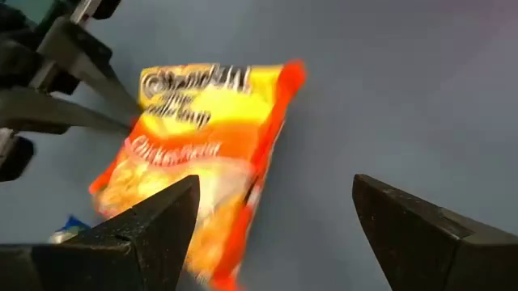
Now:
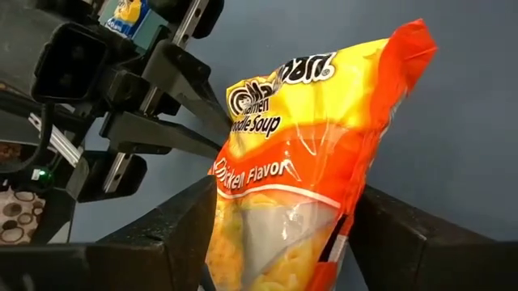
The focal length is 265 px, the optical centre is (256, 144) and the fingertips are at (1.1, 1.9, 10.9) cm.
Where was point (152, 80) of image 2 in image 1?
[50, 56]
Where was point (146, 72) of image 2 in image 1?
[42, 47]
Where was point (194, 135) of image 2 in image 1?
[97, 114]
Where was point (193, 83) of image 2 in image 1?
[98, 64]
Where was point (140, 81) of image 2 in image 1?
[34, 55]
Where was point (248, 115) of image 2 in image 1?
[169, 102]
